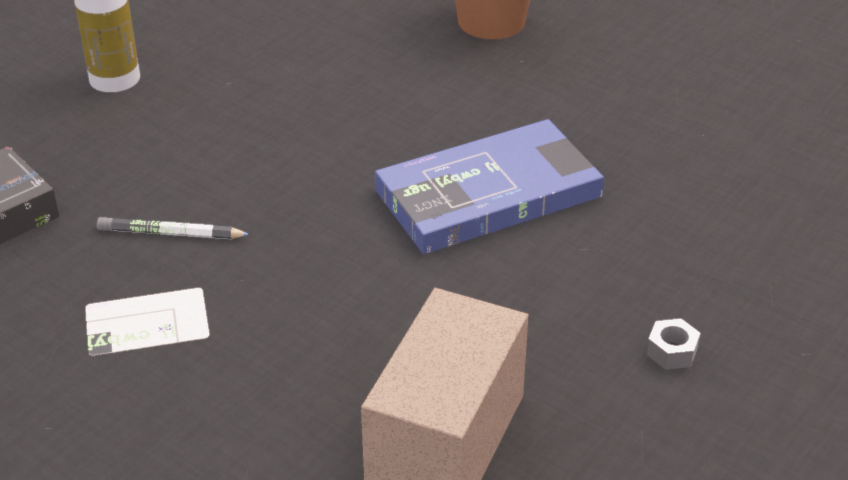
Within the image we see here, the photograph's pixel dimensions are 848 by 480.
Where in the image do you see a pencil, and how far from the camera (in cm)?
(168, 228), 110.4 cm

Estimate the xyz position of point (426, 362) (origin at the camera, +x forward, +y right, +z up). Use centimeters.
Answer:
(89.3, 0.2, -7.7)

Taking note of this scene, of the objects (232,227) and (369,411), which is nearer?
(369,411)

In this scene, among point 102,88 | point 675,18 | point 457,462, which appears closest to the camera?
point 457,462

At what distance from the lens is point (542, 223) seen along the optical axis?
44.12 inches

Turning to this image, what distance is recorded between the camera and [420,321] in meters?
0.921

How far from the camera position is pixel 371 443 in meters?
0.883

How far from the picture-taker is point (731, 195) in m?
1.147

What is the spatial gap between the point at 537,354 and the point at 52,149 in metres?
0.465

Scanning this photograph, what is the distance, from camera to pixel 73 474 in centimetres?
92.6

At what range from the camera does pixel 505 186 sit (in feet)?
3.682

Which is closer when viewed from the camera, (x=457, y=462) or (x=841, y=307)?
(x=457, y=462)

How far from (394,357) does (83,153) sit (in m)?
0.426

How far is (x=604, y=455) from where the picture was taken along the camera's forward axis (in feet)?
3.078

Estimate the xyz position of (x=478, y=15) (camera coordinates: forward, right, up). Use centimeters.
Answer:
(130.8, 5.0, 20.8)

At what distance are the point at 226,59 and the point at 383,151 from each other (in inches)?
8.03

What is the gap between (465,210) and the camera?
1.100 meters

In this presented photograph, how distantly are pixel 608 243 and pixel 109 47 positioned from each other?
0.469 m
